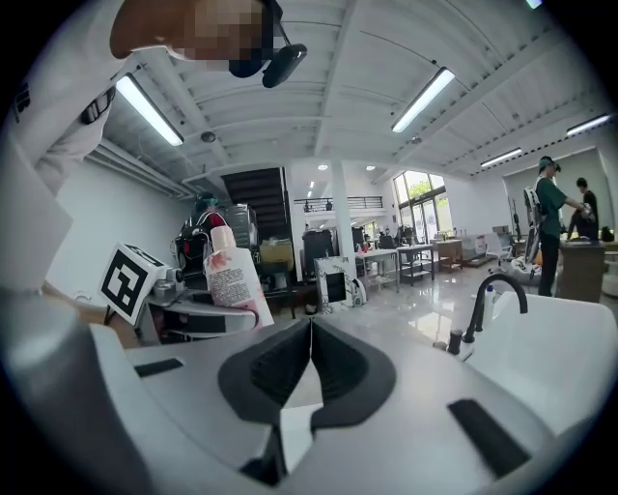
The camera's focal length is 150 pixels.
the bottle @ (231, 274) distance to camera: 17 centimeters.
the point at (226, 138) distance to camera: 193 centimeters.
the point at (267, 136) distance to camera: 213 centimeters.
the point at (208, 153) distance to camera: 212 centimeters.
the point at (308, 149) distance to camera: 258 centimeters.
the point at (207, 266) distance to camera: 17 centimeters.
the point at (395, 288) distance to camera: 271 centimeters.
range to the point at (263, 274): 205 centimeters.
